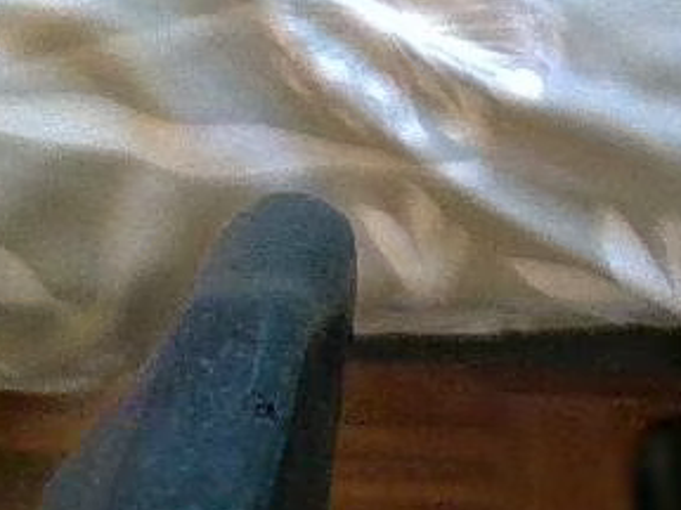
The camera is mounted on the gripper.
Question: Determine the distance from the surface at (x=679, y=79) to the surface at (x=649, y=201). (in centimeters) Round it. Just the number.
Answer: 4

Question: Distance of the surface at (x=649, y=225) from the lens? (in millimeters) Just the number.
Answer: 267

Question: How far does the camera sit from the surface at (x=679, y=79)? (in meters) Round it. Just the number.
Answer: 0.26

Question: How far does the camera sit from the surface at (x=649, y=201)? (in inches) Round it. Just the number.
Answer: 10

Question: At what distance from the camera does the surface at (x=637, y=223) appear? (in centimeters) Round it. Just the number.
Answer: 27

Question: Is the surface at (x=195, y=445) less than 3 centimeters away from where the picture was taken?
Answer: no

